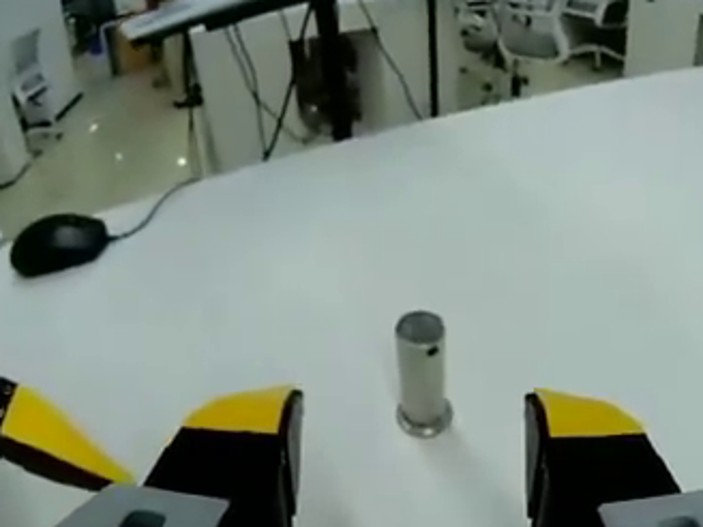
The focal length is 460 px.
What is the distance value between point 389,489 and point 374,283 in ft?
0.457

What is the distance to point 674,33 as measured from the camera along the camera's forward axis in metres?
2.284

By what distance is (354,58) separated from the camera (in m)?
2.030

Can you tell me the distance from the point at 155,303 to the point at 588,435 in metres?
0.287

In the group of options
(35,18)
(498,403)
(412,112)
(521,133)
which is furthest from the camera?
(35,18)

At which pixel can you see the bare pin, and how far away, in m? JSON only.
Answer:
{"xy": [425, 371], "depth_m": 0.174}

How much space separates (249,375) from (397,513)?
0.362 ft

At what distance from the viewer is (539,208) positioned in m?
0.329

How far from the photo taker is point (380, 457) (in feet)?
0.637

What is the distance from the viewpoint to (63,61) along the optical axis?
3351mm

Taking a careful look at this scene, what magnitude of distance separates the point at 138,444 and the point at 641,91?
70.8 cm

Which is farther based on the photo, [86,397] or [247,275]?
[247,275]

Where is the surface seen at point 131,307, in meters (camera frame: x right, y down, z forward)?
(-0.156, 0.035, 0.296)

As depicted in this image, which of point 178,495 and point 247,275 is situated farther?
point 247,275

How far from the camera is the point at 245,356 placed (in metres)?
0.253

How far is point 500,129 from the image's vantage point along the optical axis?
458 mm

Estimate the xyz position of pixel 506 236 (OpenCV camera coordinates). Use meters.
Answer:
(0.110, -0.018, 0.309)

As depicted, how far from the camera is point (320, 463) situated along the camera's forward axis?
0.195 m
